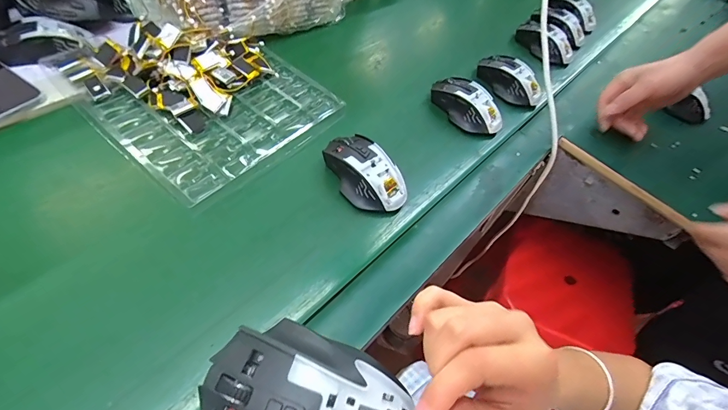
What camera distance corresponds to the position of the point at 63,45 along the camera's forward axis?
487 millimetres

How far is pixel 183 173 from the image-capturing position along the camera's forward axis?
0.42m

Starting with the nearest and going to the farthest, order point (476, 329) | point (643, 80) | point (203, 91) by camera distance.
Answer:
1. point (476, 329)
2. point (203, 91)
3. point (643, 80)

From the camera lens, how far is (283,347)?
7.60 inches

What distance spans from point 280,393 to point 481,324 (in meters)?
0.11

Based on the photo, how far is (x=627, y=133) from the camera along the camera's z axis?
55.9 cm

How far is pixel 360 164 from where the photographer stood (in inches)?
16.67

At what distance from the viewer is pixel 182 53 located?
0.48 meters

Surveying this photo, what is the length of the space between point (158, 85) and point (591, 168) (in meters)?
0.62

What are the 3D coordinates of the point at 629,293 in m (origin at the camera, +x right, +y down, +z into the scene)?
(0.545, 0.182, 0.766)

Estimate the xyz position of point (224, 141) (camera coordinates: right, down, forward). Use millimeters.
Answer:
(-170, -77, 453)

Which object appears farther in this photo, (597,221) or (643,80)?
(597,221)

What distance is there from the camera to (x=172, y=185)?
1.326 ft

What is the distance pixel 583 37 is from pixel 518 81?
0.30 metres

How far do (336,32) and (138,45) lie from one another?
0.39 meters

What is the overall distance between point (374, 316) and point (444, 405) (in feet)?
0.66

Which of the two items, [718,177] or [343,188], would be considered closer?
[343,188]

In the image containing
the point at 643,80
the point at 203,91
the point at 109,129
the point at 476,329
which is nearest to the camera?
the point at 476,329

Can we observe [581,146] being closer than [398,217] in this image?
No

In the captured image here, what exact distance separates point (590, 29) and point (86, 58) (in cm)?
89.6

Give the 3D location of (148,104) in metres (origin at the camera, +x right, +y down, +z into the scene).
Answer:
(-0.268, -0.125, 0.464)

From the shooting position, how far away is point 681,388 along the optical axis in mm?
308

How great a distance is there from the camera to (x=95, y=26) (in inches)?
21.28
